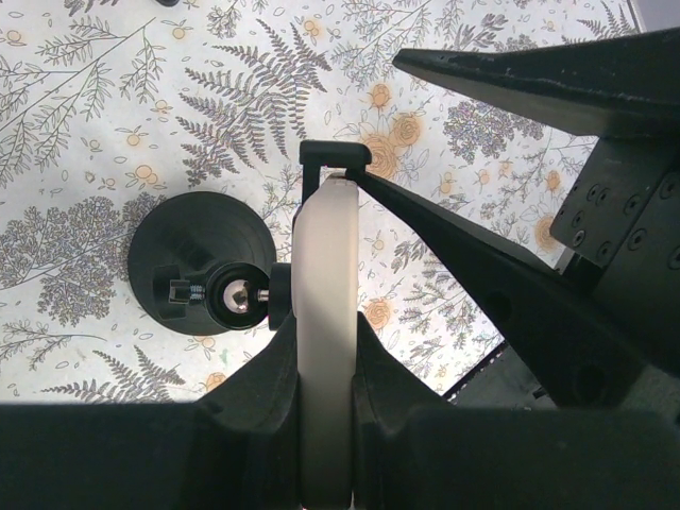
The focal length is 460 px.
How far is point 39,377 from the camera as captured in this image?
32.3cm

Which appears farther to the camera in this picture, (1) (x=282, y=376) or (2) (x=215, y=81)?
(2) (x=215, y=81)

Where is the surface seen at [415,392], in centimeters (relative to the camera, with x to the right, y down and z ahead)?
(1.4, 2.5, 8.1)

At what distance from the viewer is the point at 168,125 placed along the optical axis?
0.346 m

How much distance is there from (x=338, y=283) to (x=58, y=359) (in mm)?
323

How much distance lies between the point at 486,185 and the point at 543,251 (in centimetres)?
10.5

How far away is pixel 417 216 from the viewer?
5.77 inches

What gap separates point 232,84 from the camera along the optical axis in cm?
36.1

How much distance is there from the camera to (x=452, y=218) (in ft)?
0.482

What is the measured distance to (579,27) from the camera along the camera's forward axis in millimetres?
497

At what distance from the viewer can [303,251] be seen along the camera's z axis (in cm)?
9.0

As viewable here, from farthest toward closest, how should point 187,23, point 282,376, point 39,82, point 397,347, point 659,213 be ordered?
point 397,347 > point 187,23 > point 39,82 > point 659,213 > point 282,376

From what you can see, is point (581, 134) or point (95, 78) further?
point (95, 78)

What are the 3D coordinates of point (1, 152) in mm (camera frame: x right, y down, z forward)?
(-231, -70, 306)

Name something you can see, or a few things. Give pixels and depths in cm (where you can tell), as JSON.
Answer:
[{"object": "cream-cased phone", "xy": [325, 244], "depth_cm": 8.8}, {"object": "clamp", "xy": [333, 158], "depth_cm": 15.2}, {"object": "desk", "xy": [10, 128], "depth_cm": 30.7}, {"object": "phone stand", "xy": [202, 260]}]

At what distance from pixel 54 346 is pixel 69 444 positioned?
35.3 centimetres

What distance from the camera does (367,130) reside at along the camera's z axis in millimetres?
409

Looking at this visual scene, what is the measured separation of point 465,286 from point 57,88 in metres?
0.323
